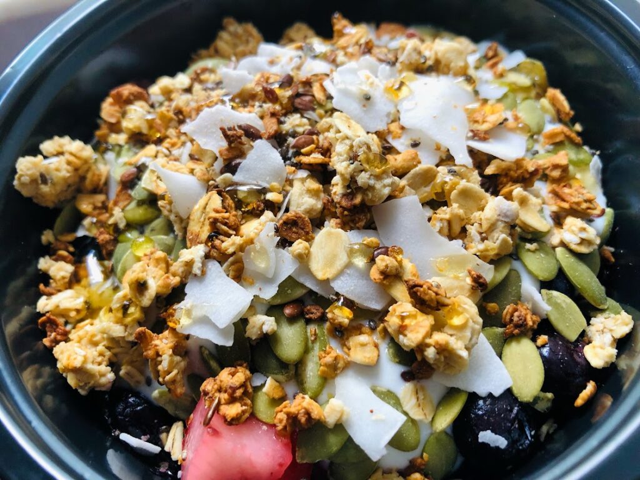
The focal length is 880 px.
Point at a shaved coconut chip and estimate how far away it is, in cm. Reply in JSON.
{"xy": [423, 240], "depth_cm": 16.7}
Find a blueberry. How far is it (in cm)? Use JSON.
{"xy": [497, 424], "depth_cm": 15.9}
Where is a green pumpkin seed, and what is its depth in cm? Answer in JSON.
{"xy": [312, 364], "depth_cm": 16.3}
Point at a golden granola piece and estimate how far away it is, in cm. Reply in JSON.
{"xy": [59, 172], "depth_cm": 18.6}
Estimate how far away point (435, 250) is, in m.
0.167
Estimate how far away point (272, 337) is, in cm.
16.4
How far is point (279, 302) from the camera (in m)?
0.166
